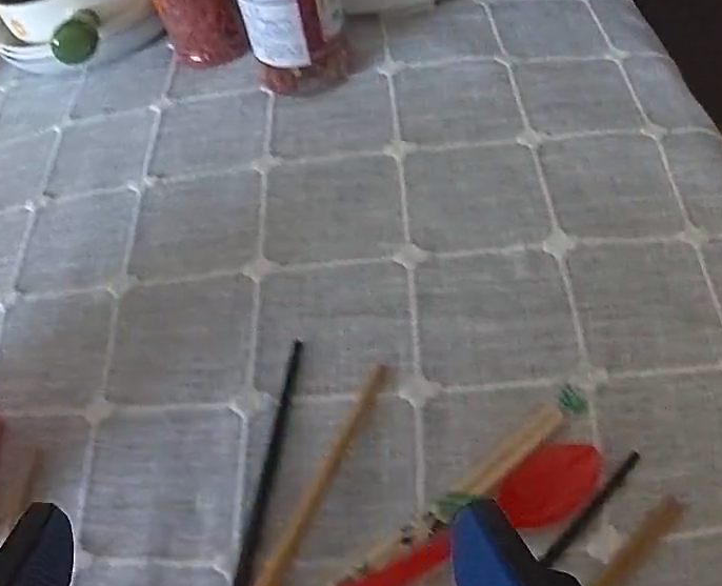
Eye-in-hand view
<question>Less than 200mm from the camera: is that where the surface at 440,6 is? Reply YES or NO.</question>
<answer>NO</answer>
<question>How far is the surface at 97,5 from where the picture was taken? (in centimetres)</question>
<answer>37.1cm</answer>
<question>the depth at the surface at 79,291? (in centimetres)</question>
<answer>31.5cm</answer>
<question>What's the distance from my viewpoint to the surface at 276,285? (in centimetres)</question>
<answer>30.3cm</answer>
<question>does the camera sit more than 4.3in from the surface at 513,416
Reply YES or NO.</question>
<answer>YES</answer>
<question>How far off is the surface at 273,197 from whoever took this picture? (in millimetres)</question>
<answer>334mm</answer>
